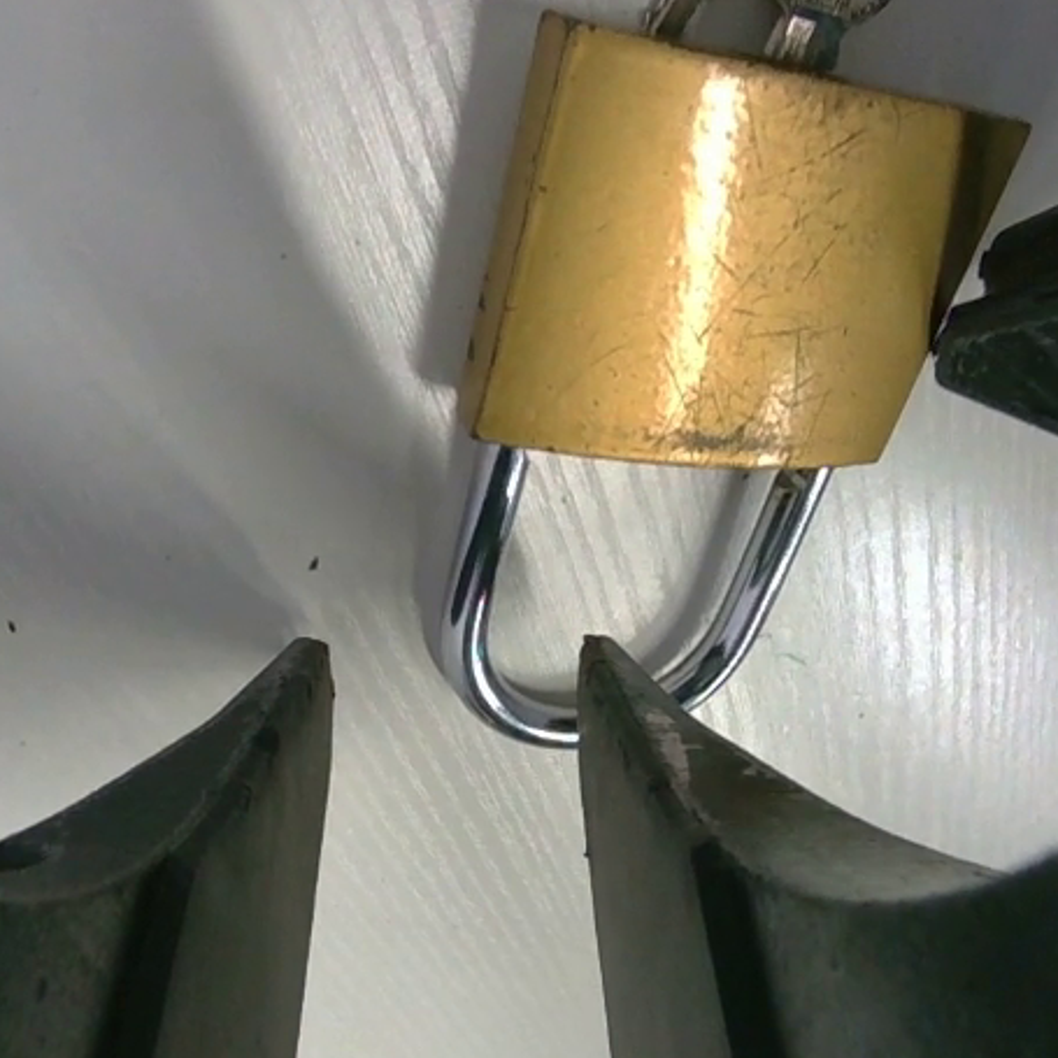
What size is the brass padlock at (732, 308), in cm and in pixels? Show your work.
Actual size ≈ 4.8 cm
Edge pixels: (698, 463), (785, 68)
Apparent size = √((785 − 698)² + (463 − 68)²) = 404 px
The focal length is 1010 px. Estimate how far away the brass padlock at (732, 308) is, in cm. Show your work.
Depth = focal length × actual size / apparent size = 1010 × 4.8 / 404 = 12.0 cm
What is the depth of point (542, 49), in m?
0.113
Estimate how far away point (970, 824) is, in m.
0.234
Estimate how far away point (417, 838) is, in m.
0.181
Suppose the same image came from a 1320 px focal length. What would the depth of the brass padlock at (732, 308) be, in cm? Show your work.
Depth = focal length × actual size / apparent size = 1320 × 4.8 / 404 = 15.7 cm
